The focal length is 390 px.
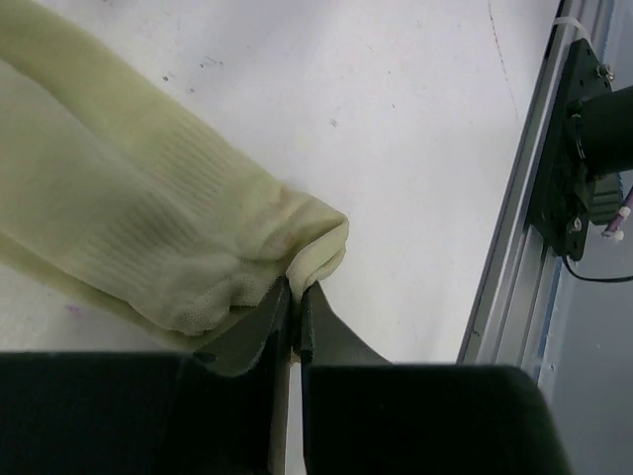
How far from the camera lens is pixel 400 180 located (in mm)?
210

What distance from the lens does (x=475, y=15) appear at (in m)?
0.269

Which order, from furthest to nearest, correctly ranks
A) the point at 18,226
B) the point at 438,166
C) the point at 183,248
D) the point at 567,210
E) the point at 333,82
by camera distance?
the point at 567,210, the point at 438,166, the point at 333,82, the point at 183,248, the point at 18,226

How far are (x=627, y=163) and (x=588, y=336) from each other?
0.139m

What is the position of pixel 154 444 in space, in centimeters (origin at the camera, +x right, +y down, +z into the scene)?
(-1.2, 1.6, 3.0)

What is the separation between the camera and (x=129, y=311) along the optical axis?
12.3 centimetres

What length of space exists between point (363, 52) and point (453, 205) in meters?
0.102

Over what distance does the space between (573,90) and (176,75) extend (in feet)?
1.078

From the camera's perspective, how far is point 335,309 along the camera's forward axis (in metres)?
0.178

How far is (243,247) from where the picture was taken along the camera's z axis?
0.463 feet

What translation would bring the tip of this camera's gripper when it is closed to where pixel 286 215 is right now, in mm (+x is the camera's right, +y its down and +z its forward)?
(-5, -27, 1)

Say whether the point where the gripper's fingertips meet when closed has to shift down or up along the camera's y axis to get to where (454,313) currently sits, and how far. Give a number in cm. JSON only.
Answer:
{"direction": "down", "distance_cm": 2.5}

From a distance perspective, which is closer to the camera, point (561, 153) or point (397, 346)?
point (397, 346)

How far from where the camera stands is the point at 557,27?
34.9cm

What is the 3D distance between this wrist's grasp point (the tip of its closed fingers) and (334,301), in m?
0.034

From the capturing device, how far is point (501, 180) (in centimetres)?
26.8

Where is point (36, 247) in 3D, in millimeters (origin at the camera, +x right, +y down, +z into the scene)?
(-78, 2, 107)

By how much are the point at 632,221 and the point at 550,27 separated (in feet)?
0.700

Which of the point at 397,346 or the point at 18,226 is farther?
the point at 397,346

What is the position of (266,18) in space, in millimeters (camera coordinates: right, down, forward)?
(-22, -99, 171)

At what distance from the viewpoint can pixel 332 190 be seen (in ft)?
0.601

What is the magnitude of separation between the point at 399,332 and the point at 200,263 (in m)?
0.115

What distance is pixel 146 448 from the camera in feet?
0.096

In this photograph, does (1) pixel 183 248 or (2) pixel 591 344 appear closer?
(1) pixel 183 248

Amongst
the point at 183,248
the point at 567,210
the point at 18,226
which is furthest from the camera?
the point at 567,210

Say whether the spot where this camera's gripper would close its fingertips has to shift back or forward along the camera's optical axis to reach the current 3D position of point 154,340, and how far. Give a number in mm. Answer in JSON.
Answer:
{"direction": "back", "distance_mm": 19}

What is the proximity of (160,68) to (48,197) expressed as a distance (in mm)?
65
